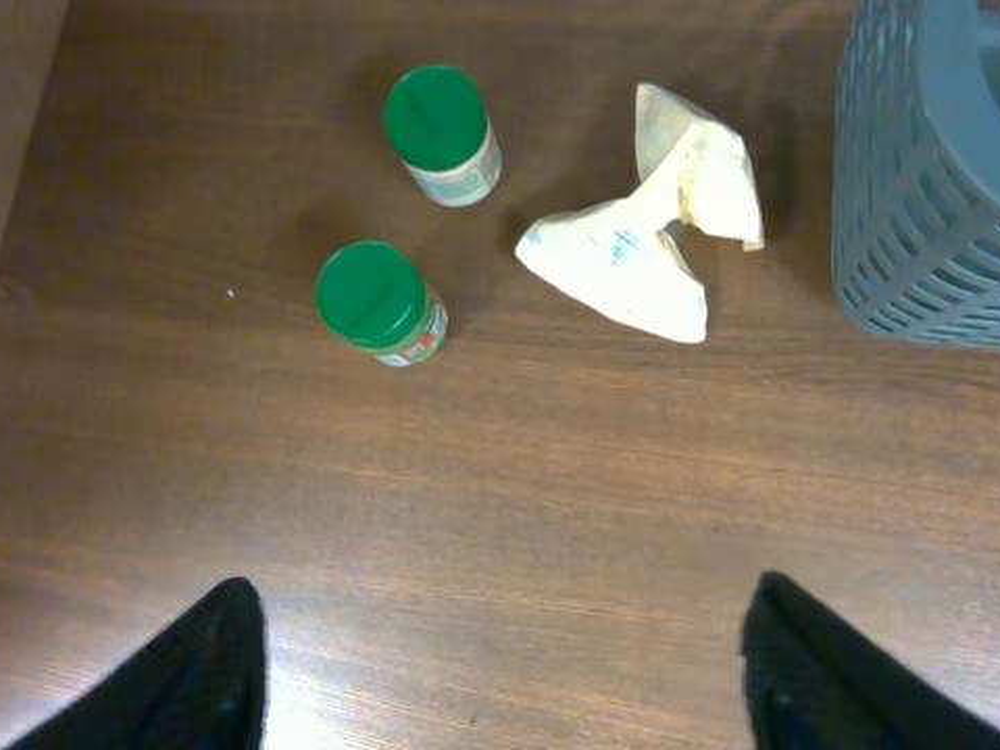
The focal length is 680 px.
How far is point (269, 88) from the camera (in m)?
0.56
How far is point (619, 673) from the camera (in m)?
0.44
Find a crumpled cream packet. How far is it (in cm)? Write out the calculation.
Pixel: (638, 230)
Opposite edges: (597, 312), (717, 121)
Span in the image = sqrt((717 - 597)^2 + (312 - 121)^2) = 226 px
Actual span: about 14.3 cm
Depth = focal length * actual span / span in the image = 680 * 14.3 / 226 = 43.0 cm
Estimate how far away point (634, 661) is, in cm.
44.3
